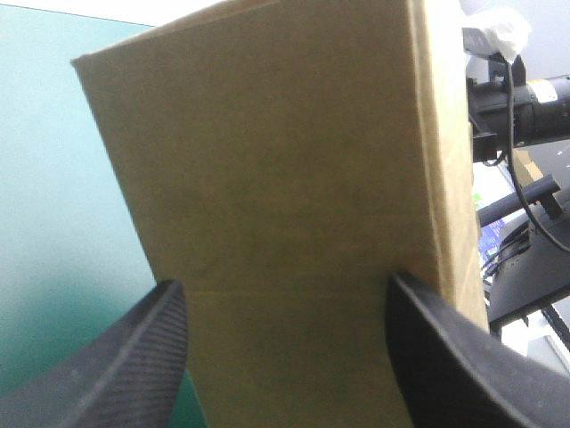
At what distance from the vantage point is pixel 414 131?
10.3 centimetres

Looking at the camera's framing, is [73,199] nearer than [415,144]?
No

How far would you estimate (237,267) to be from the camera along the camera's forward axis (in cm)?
13.5

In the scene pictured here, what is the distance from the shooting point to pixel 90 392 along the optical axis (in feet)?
0.226

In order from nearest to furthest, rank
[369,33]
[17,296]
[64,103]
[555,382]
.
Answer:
[555,382]
[369,33]
[17,296]
[64,103]

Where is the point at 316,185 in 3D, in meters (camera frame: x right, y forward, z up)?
(0.009, 0.116, 0.002)

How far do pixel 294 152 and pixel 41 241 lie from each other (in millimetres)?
359

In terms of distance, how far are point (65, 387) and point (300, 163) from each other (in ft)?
0.231

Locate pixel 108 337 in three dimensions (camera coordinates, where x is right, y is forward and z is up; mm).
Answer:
(-34, 88, -29)

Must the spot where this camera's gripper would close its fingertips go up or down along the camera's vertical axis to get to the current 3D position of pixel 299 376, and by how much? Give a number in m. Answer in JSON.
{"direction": "down", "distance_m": 0.028}

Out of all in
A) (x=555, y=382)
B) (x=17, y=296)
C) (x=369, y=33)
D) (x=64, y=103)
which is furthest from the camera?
(x=64, y=103)

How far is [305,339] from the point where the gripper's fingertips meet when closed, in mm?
23

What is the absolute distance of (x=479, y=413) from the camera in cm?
6.8

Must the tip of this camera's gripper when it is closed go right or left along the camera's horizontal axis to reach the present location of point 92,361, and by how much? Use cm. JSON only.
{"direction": "left", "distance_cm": 3.5}

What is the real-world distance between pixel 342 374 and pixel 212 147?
0.263 feet

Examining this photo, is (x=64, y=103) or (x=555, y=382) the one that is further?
(x=64, y=103)

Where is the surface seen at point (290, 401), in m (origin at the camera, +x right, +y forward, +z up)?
(0.003, 0.149, -0.070)

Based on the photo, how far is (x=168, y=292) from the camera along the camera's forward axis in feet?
0.349

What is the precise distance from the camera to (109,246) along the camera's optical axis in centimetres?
44.0

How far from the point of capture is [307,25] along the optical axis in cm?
9.9

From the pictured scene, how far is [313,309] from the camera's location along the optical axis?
13.2 cm

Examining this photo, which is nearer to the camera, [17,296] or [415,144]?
[415,144]

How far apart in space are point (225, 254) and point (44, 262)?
31.9 centimetres

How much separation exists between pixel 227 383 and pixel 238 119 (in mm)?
96

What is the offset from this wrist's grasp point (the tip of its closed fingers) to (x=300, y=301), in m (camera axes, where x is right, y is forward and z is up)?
(0.004, 0.013, -0.002)

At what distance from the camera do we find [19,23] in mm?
514

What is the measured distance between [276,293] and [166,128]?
0.192 feet
